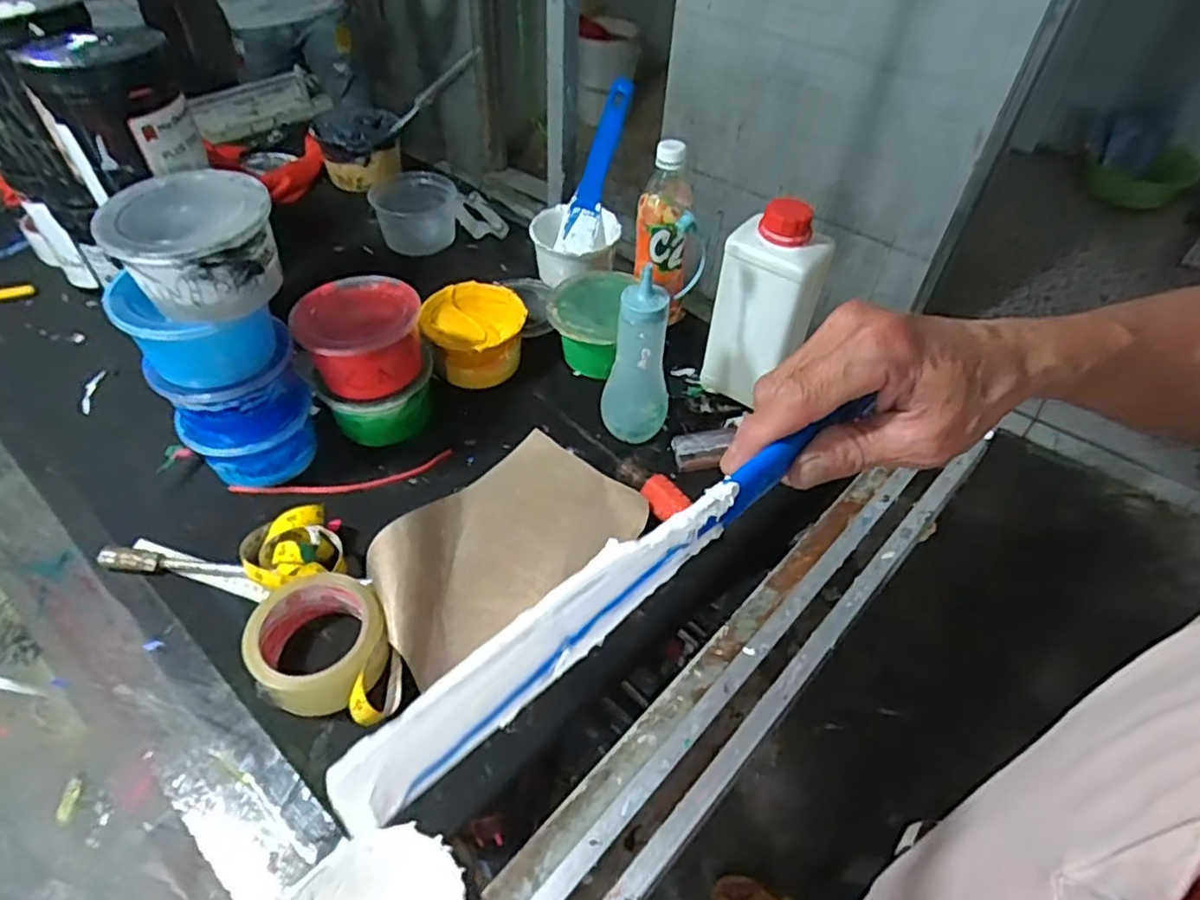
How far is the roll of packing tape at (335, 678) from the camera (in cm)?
53.2
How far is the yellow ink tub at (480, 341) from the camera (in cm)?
77.3
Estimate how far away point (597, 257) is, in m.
0.86
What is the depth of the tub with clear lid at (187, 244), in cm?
52.0
